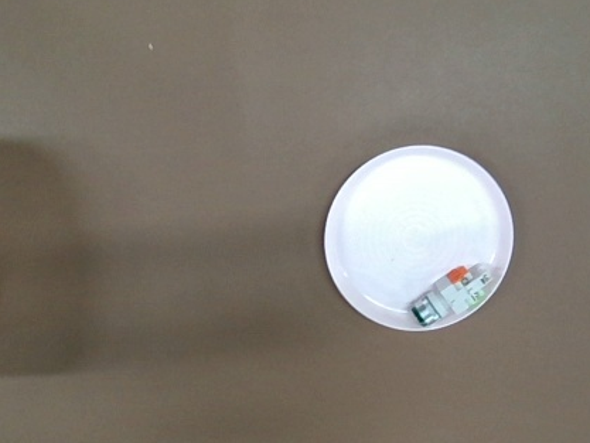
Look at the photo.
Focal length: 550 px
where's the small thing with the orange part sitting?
on the round plate
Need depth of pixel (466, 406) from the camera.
567 mm.
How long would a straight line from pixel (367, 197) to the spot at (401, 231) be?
49 mm.
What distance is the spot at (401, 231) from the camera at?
549 mm.
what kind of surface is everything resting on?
It's a plain, brownish-grey flat surface.
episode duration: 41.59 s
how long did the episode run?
The episode ran for 41.59 s.
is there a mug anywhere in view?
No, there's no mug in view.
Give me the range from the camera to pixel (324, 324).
571 mm.
